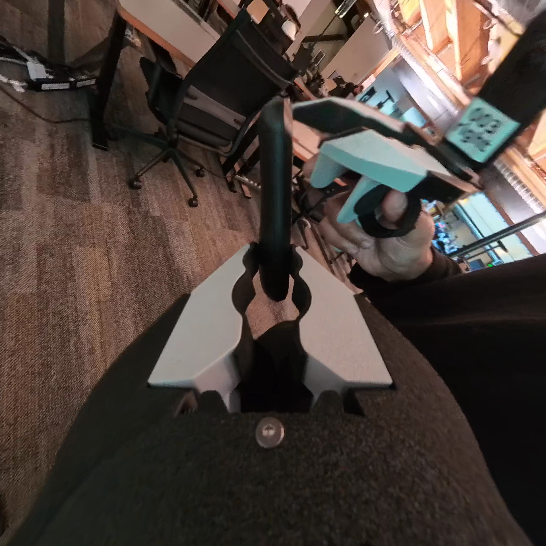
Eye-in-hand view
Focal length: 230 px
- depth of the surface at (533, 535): 0.4 ft
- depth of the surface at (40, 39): 4.9 ft
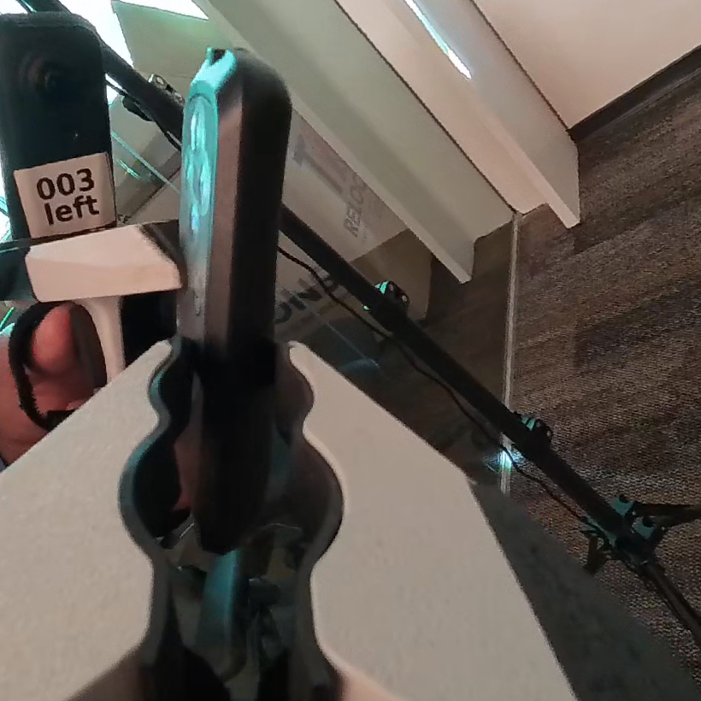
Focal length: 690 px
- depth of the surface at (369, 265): 6.3 ft
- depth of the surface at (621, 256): 6.2 ft
